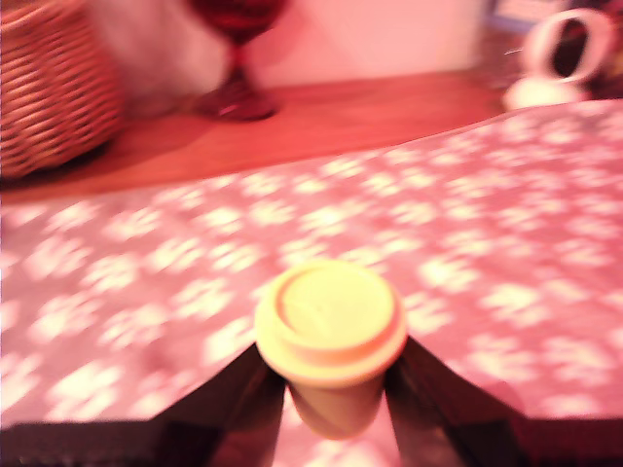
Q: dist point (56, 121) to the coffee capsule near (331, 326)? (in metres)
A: 0.339 metres
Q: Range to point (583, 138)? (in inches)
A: 19.1 inches
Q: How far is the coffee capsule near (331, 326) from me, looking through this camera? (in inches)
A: 3.8 inches
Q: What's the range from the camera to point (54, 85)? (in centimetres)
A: 33.6 centimetres
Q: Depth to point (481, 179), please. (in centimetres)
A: 41.8 centimetres
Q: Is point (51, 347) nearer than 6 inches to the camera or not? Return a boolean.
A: false
